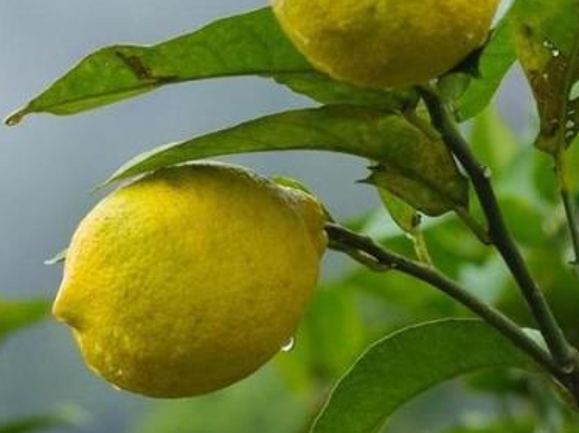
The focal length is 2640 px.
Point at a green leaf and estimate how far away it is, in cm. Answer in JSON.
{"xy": [191, 65], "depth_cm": 70.1}
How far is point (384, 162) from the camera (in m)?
0.71
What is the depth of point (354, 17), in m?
0.65
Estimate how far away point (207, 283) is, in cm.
68.2
